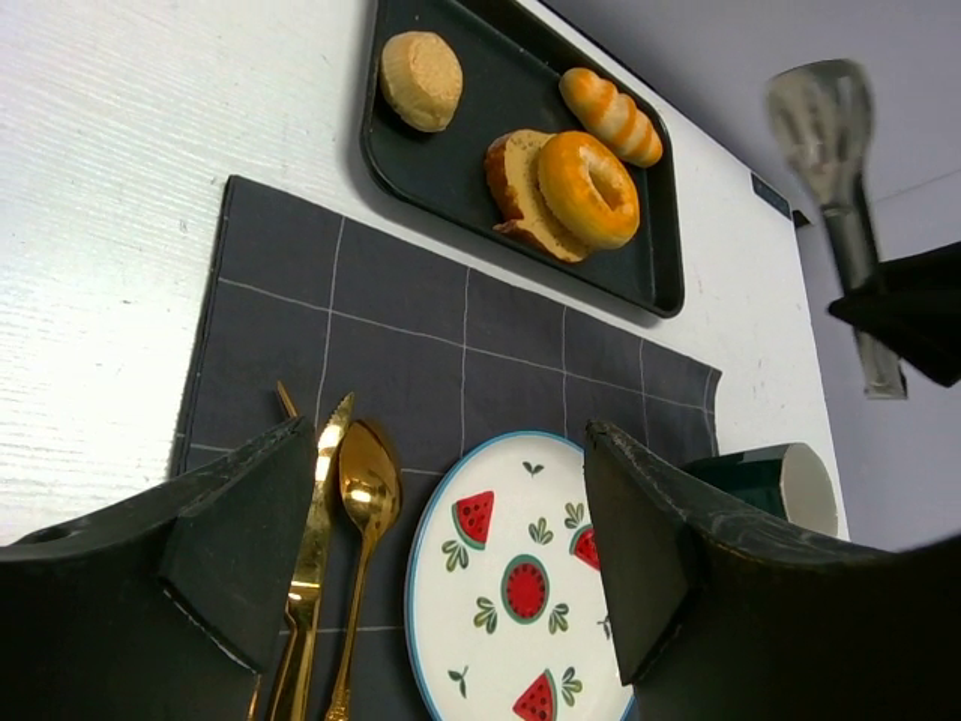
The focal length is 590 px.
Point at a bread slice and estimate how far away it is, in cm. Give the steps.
Pixel: (529, 224)
Endpoints: (507, 135), (546, 250)
Span in the image = sqrt((546 - 507)^2 + (250 - 135)^2) = 121 px
Physical span: about 9.4 cm
Depth = focal length * physical span / span in the image = 590 * 9.4 / 121 = 45.8 cm
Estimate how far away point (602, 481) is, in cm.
12.7
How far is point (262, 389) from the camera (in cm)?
30.9
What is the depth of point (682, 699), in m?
0.082
